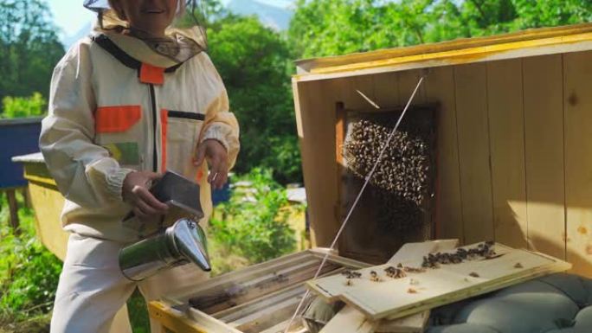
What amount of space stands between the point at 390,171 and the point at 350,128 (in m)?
0.29

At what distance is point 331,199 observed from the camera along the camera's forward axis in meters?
2.53

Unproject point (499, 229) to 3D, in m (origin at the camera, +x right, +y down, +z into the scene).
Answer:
(0.81, 0.25, 1.97)

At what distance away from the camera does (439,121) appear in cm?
205

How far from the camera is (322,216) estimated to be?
99.3 inches

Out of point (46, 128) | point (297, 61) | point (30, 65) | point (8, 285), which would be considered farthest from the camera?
point (30, 65)

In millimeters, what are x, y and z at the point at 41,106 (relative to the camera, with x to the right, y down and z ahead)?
(-6222, -1463, 12109)

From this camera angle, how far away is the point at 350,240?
2.25m

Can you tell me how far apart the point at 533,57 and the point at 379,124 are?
2.11 feet

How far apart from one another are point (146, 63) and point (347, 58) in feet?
2.78

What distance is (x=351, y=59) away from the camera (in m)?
2.13

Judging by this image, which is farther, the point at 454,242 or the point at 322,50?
the point at 322,50

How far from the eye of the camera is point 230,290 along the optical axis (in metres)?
1.85

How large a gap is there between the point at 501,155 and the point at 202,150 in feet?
3.75

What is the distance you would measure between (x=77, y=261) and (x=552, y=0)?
21.8ft

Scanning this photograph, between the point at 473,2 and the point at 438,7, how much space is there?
69 cm

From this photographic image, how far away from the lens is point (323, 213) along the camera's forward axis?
253 cm

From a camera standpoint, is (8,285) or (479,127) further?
(8,285)

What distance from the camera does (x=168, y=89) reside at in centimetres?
184

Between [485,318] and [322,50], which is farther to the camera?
[322,50]

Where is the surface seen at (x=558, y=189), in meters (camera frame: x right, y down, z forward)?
(0.95, 0.08, 1.78)

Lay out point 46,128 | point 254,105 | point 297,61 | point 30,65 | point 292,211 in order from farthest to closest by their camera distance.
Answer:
point 30,65 > point 254,105 > point 292,211 > point 297,61 > point 46,128

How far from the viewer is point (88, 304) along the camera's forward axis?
5.55ft
